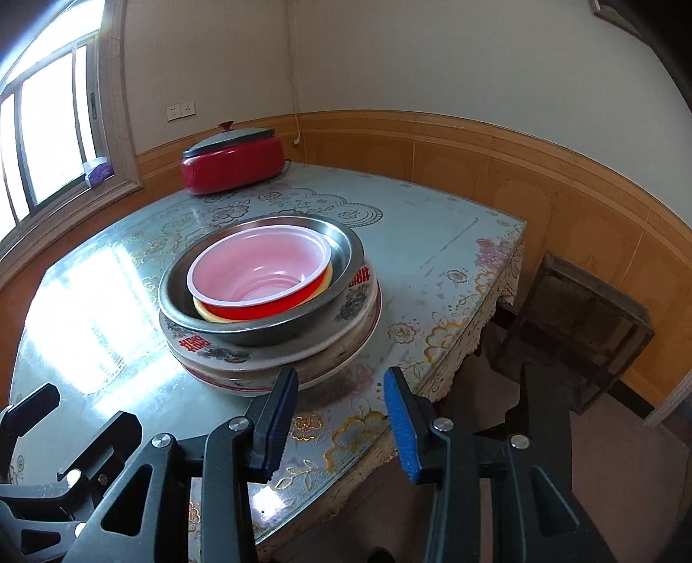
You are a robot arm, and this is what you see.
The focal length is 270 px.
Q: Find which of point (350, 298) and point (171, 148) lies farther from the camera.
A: point (171, 148)
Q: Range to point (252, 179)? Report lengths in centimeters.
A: 63.4 centimeters
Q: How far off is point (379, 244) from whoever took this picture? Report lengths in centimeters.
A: 36.5 centimeters
